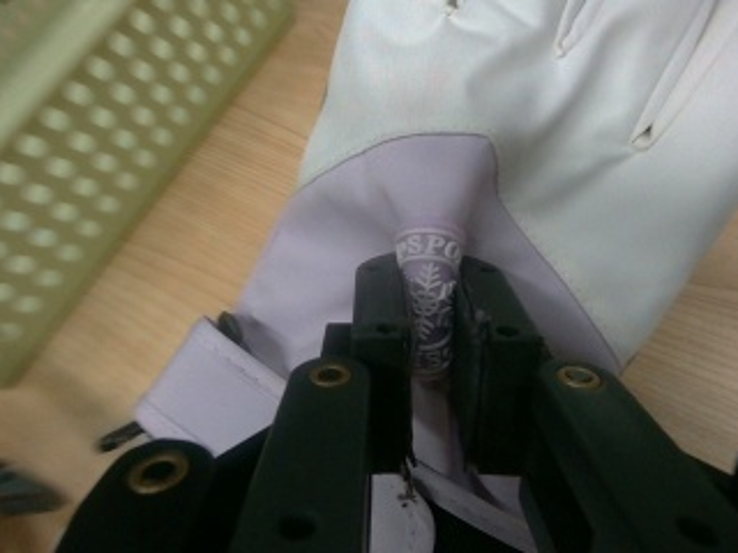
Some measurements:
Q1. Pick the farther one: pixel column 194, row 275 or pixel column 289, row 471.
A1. pixel column 194, row 275

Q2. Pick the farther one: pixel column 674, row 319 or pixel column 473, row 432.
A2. pixel column 674, row 319

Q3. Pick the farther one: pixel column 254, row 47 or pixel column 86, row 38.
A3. pixel column 254, row 47

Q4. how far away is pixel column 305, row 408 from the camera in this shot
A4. ~64 millimetres

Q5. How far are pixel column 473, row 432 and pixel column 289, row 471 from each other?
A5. ~35 millimetres

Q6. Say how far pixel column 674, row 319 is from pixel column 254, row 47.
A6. ~257 millimetres

